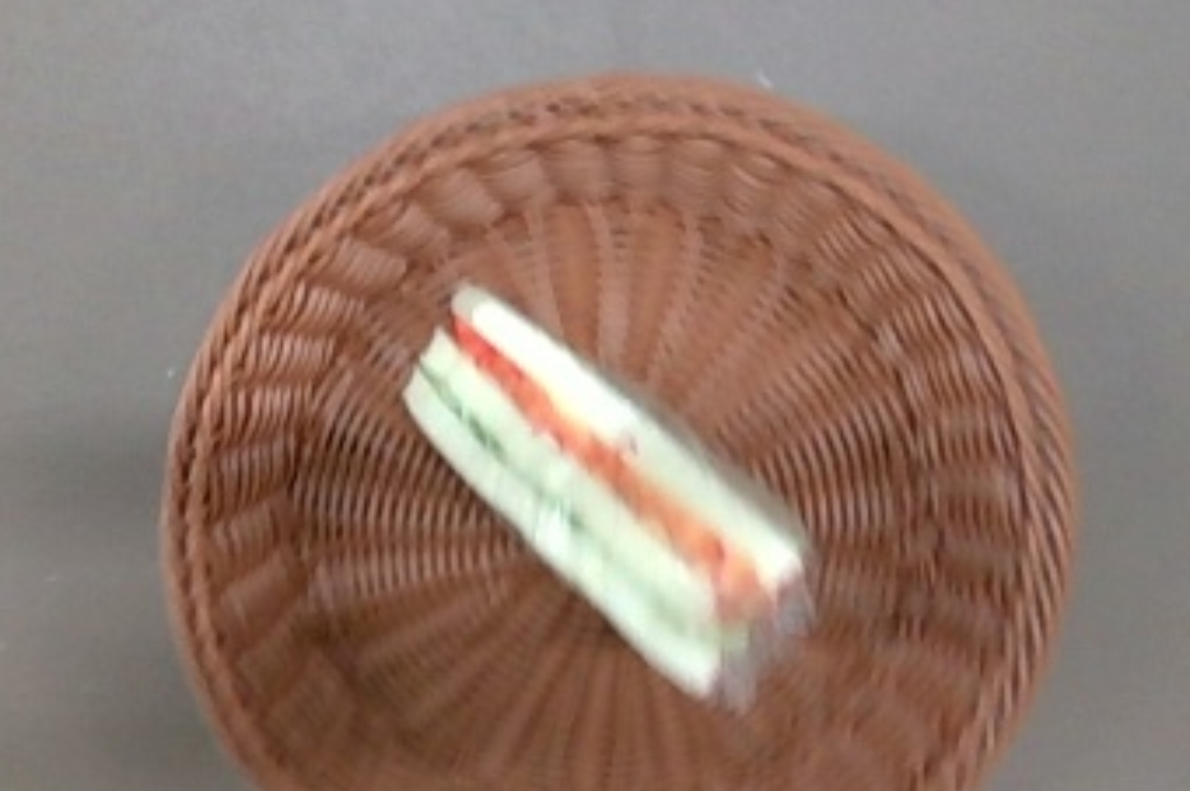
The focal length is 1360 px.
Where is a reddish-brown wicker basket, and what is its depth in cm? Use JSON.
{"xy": [418, 694], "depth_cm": 49.6}
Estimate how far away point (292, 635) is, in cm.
48.1
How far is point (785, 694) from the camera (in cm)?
49.0
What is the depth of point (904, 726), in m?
0.47
